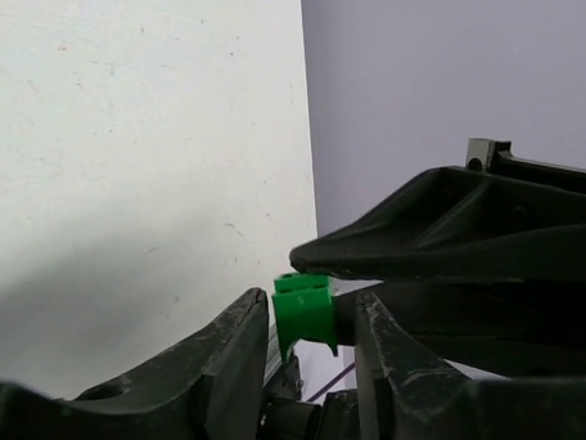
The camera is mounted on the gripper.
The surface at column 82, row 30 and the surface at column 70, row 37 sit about 1.2 cm from each other.
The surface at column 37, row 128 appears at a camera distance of 29.6 cm.
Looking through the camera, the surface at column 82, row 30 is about 32.4 cm away.
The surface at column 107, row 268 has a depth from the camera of 34.8 cm.
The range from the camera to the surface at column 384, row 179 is 71.9 cm.
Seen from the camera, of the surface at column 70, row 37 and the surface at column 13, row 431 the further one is the surface at column 70, row 37.
